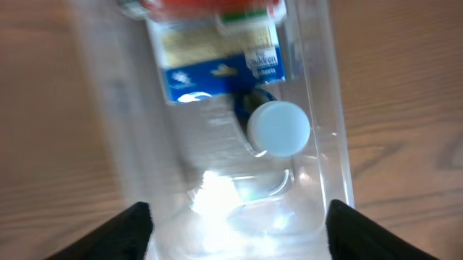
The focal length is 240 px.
Straight-line distance, the white cap at (278, 125) to the container at (239, 202): 14.9 centimetres.
Edge to edge, the white cap at (278, 125) spans 3.2 centimetres.
